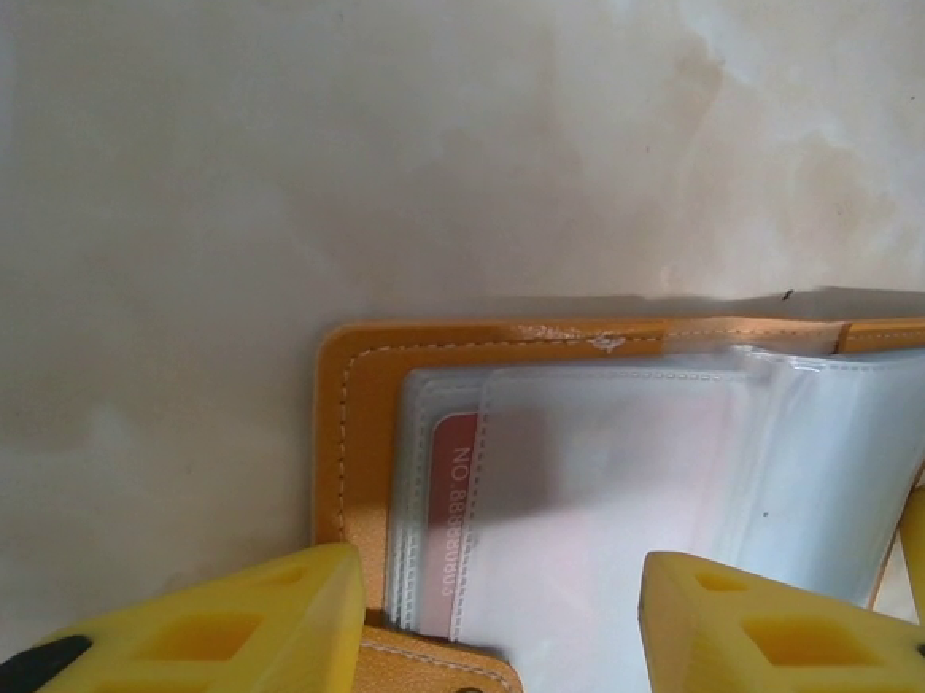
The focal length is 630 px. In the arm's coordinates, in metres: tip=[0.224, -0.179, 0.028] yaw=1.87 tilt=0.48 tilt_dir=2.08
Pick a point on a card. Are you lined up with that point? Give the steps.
Card: at (453, 506)
Going straight down, the gripper lands at: (477, 543)
Error right in the image: about -0.004 m
Error up in the image: about 0.008 m
Image right, in the arm's axes = (cos(yaw), sin(yaw)) = (cos(1.87), sin(1.87)) = (-0.295, 0.956)
Image up, in the arm's axes = (-sin(yaw), cos(yaw)) = (-0.956, -0.295)
Move = error right * image right + error up * image up = -0.004 * (-0.295, 0.956) + 0.008 * (-0.956, -0.295) = (-0.006, -0.006) m
Goal = tip + move = (0.224, -0.179) + (-0.006, -0.006) = (0.218, -0.185) m
Length of the move = sqrt((-0.006)^2 + (-0.006)^2) = 0.008 m
Lined up (within 0.02 m)? 0.008 < 0.02, so yes
